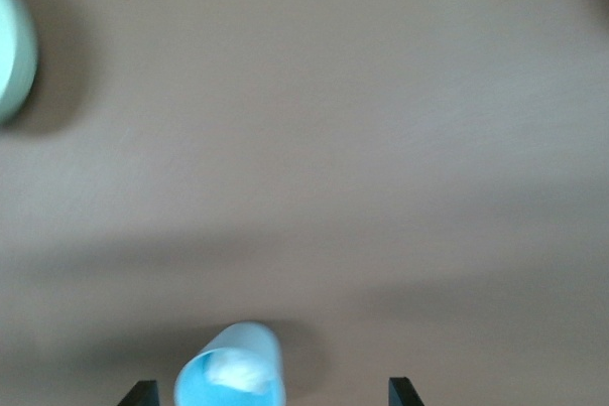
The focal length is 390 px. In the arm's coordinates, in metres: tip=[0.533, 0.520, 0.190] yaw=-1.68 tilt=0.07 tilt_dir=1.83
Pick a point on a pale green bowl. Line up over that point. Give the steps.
Pale green bowl: at (7, 42)
Spot straight below the gripper: (301, 278)
Error right in the picture ≈ -0.215 m
Error up in the picture ≈ 0.190 m
Picture right, in the arm's axes = (cos(yaw), sin(yaw)) = (cos(-1.68), sin(-1.68)) = (-0.109, -0.994)
Picture up, in the arm's axes = (-sin(yaw), cos(yaw)) = (0.994, -0.109)
Move = error right × picture right + error up × picture up = -0.215 × (-0.109, -0.994) + 0.190 × (0.994, -0.109) = (0.212, 0.193) m
Target = tip + move = (0.533, 0.520) + (0.212, 0.193) = (0.745, 0.713) m
Length of the move = √(0.212² + 0.193²) = 0.287 m
Lined up already (within 0.02 m)? 0.287 ≥ 0.02, so no
